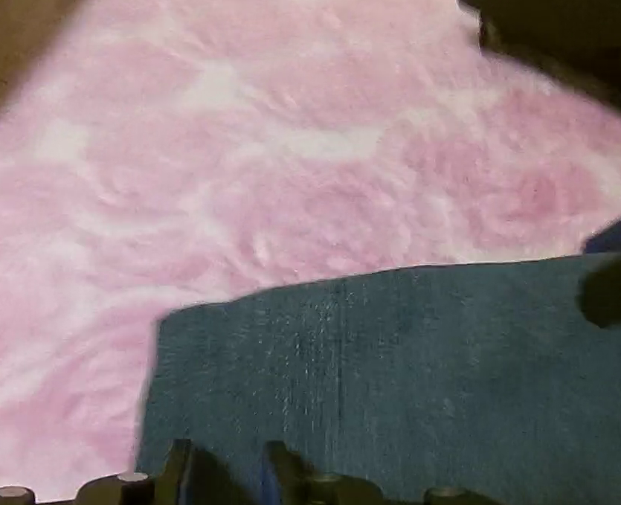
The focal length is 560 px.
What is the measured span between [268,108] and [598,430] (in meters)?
0.29

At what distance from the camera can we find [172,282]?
0.28 metres

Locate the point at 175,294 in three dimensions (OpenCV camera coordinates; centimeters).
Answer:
(-6.8, 2.0, 27.3)

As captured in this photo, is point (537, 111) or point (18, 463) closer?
point (18, 463)

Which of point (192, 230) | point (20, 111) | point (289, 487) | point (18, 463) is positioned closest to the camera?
point (289, 487)

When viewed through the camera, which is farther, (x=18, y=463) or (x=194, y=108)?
(x=194, y=108)

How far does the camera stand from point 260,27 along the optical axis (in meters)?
0.46

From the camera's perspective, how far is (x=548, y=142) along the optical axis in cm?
33.0

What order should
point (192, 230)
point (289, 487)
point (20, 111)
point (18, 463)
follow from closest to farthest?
point (289, 487)
point (18, 463)
point (192, 230)
point (20, 111)

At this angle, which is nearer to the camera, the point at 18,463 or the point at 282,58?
the point at 18,463

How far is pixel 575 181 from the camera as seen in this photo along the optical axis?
30.5 centimetres

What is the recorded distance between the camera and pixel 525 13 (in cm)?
39.6

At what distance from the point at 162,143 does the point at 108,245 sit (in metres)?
0.09

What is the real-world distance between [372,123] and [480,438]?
235 millimetres

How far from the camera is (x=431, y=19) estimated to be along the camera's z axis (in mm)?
450

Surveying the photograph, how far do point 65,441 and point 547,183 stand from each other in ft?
0.96

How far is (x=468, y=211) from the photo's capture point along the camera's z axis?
293 millimetres

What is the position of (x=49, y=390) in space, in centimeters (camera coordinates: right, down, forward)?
(-12.7, 6.5, 24.3)

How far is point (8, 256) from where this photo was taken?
307 millimetres

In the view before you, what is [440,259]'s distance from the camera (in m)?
0.27

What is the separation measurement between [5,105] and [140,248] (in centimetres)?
25.1

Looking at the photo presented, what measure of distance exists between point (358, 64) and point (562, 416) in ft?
1.01

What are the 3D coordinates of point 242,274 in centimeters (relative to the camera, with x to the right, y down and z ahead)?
(-3.4, 1.1, 27.7)
